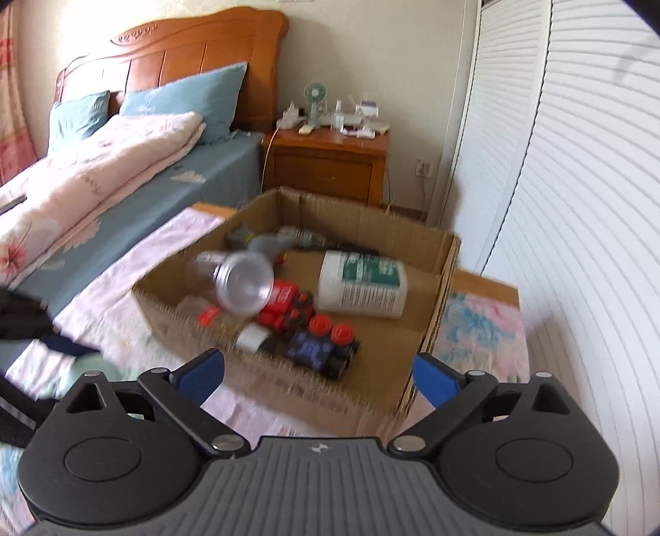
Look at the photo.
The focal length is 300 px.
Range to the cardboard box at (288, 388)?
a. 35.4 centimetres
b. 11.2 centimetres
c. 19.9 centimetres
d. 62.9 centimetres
c.
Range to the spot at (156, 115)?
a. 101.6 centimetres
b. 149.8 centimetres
a.
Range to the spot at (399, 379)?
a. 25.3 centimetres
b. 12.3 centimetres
a.
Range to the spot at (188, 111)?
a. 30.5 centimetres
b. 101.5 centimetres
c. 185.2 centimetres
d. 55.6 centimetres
b.
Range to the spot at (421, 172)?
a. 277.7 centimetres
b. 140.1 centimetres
b.
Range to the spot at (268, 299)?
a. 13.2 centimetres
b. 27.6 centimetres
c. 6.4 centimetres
b.
